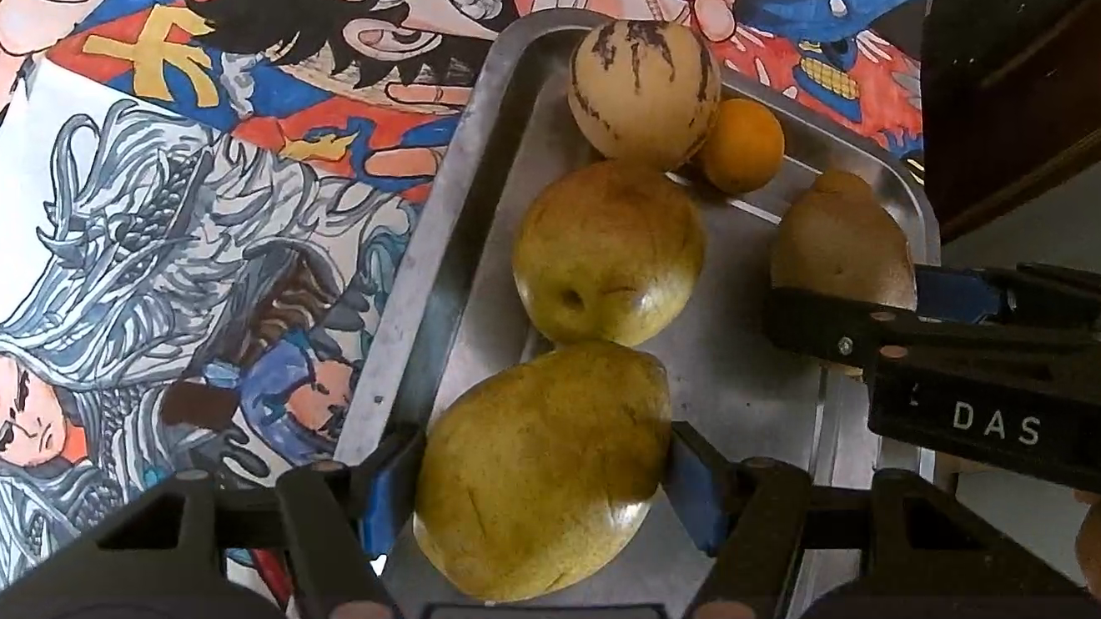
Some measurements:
Suppose a straight sweep across the picture passes the orange fruit at (739, 158) and then the yellow-green fruit at (540, 475). Does it end on the left or right side? -> left
If the photo were mistakenly rotated 180 degrees and then flipped top-to-bottom, which side of centre would the orange fruit at (739, 158) be on, left or right? -> left
Suppose a person claims the yellow-green fruit at (540, 475) is closer to the lens than the orange fruit at (739, 158). Is that person right or wrong? -> right
